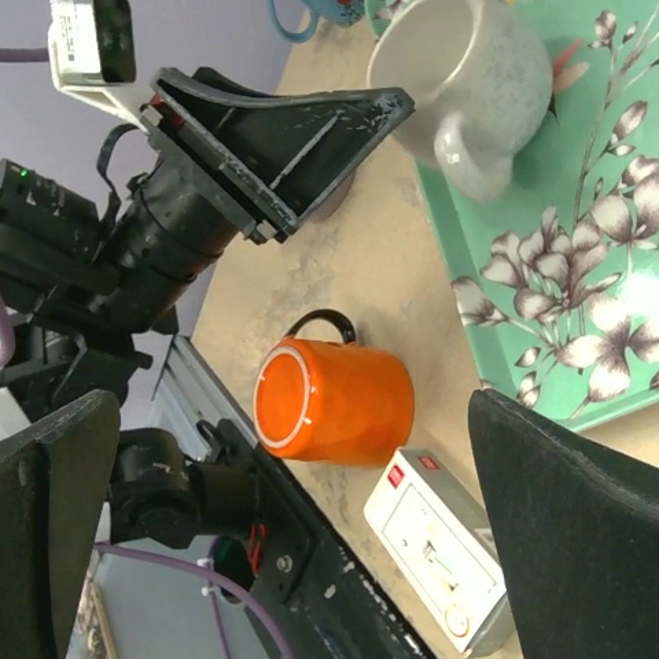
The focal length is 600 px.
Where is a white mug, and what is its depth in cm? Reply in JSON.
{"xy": [479, 113], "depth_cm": 32.4}
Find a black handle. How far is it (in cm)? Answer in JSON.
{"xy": [323, 315], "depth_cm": 46.9}
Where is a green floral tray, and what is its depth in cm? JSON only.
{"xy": [658, 264], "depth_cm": 29.4}
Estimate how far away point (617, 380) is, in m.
0.301
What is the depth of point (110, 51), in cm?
29.2
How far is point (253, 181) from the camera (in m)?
0.289
